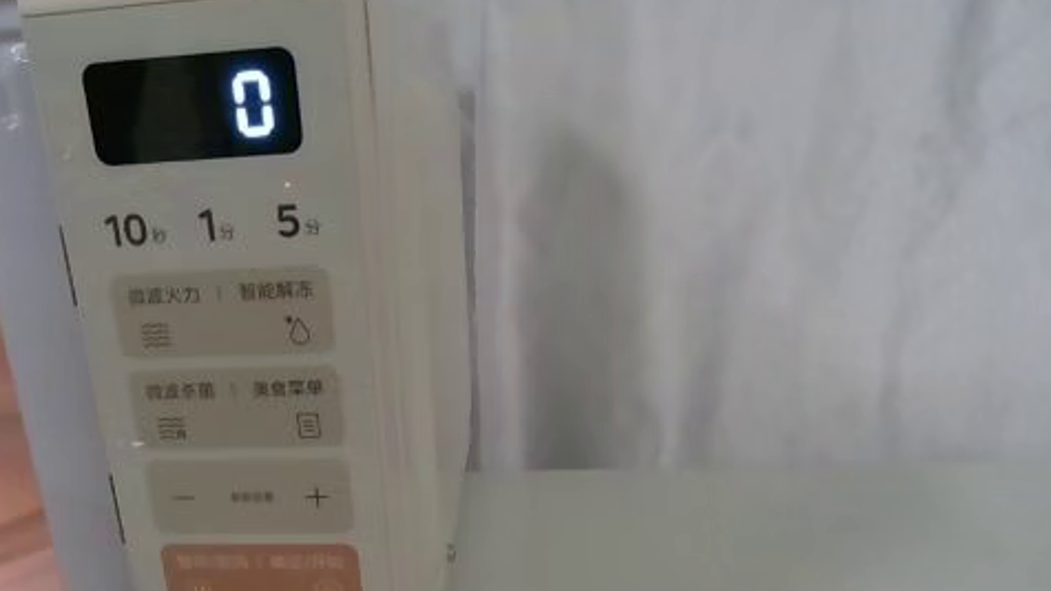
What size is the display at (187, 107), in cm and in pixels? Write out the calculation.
Real size ≈ 5.1 cm
Opposite edges: (90, 116), (297, 99)
Size in pixels = √((297 − 90)² + (116 − 99)²) = 208 px
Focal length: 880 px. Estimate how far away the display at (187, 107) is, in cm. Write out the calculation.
Distance = focal length × real size ÷ size in pixels = 880 × 5.1 ÷ 208 = 21.6 cm
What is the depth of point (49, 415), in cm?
24.3
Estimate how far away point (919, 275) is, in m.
0.524
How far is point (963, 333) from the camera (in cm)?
53.1
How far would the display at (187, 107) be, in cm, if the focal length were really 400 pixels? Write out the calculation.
Distance = focal length × real size ÷ size in pixels = 400 × 5.1 ÷ 208 = 9.8 cm
